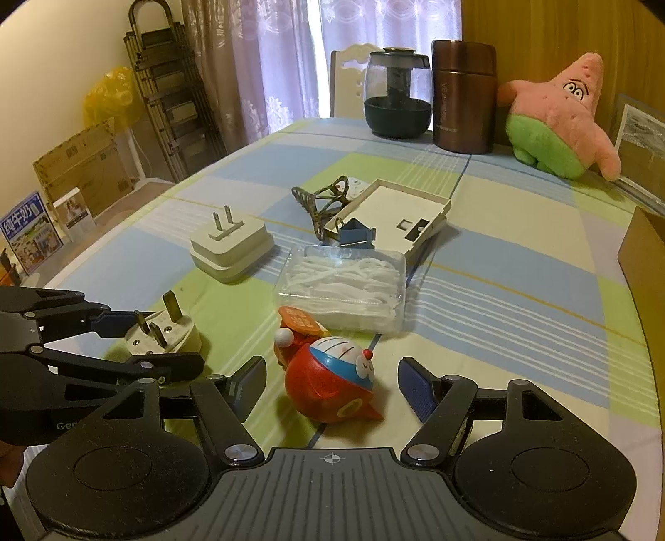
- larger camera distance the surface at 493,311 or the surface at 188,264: The surface at 188,264.
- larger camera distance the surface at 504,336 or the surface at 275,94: The surface at 275,94.
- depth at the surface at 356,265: 0.21 m.
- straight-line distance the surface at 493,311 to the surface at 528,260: 0.08 m.
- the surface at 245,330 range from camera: 0.21 m.
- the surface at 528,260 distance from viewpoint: 0.24 m.
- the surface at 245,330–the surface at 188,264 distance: 0.11 m.
